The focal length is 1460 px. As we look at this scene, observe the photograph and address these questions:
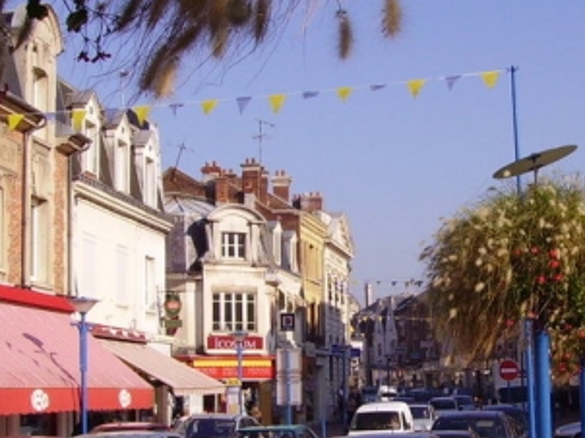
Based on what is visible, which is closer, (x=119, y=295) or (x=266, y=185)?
(x=119, y=295)

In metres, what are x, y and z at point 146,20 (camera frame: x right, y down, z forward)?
(-0.42, -0.58, 4.30)

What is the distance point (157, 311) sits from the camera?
46.5 meters

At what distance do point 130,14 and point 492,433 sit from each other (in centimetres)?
2386

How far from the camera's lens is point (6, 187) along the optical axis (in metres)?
34.1

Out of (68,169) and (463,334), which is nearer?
(463,334)

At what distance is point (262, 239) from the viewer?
64.4 metres

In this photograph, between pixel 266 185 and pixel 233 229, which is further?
pixel 266 185

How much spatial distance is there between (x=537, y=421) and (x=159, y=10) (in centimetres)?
1197

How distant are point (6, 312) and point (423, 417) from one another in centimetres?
1497

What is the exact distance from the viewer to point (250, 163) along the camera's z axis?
70.0 m

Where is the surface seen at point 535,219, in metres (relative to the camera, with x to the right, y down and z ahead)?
(2.81, 0.01, 16.77)

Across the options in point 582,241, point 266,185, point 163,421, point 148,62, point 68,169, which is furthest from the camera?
point 266,185

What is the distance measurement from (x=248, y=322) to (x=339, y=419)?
56.7 feet

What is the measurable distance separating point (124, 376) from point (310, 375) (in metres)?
39.8

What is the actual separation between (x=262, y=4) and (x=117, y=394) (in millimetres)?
30110

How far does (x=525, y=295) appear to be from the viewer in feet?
54.6

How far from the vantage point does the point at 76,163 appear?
125 ft

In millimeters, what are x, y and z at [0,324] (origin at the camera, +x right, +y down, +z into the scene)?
(-6086, 2215, 31261)

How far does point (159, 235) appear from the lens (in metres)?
47.3

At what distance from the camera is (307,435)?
91.4 ft

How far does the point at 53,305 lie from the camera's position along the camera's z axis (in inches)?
1418

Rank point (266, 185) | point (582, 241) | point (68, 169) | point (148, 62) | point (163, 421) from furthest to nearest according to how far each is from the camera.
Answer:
point (266, 185), point (163, 421), point (68, 169), point (582, 241), point (148, 62)
